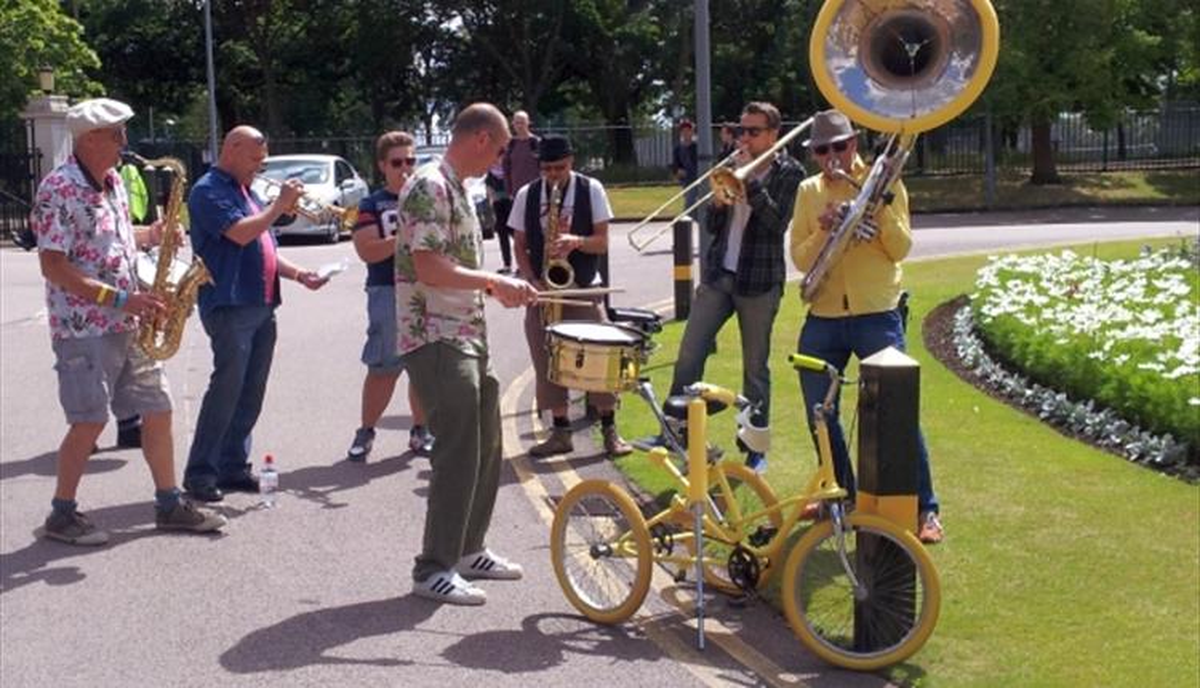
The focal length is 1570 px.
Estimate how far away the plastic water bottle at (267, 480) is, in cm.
843.0
